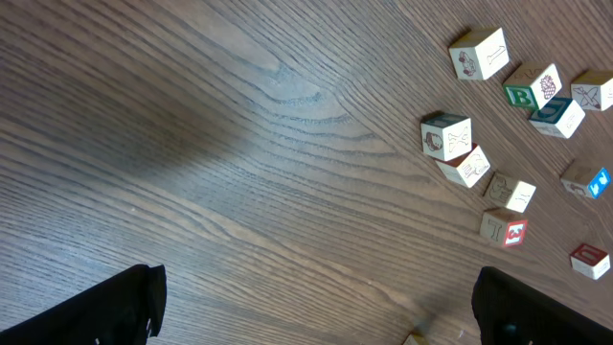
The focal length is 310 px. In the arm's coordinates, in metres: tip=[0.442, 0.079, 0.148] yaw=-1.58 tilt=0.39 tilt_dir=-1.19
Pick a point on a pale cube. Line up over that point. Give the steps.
Pale cube: at (477, 52)
Going straight down, the gripper lands at: (232, 156)
Offset right in the image ~ 0.193 m
Offset up in the image ~ 0.080 m
Image right, in the arm's axes = (cos(yaw), sin(yaw)) = (cos(-1.58), sin(-1.58)) = (-0.009, -1.000)
Image up, in the arm's axes = (-sin(yaw), cos(yaw)) = (1.000, -0.009)
Move = offset right * image right + offset up * image up = 0.193 * (-0.009, -1.000) + 0.080 * (1.000, -0.009) = (0.078, -0.194) m
Target = tip + move = (0.442, 0.079) + (0.078, -0.194) = (0.520, -0.115) m
Distance to move = sqrt(0.078**2 + (-0.194)**2) = 0.209 m
Lined up already (within 0.02 m)? 0.209 >= 0.02, so no
